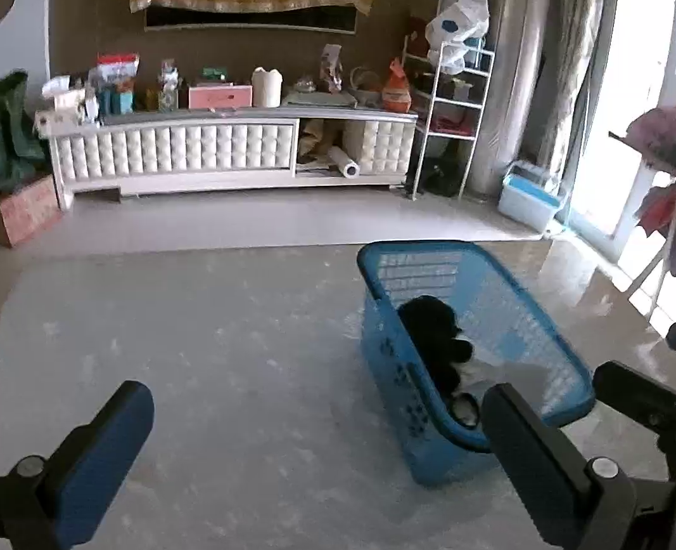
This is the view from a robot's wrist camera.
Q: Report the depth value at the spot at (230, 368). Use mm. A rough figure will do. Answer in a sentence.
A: Measured from the camera, the spot at (230, 368) is 416mm away.
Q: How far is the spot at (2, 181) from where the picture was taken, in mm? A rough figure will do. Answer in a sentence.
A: The estimated depth of the spot at (2, 181) from the camera is 1061mm.
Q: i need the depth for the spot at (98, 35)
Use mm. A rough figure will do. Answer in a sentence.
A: The camera sees the spot at (98, 35) at a depth of 1277mm.
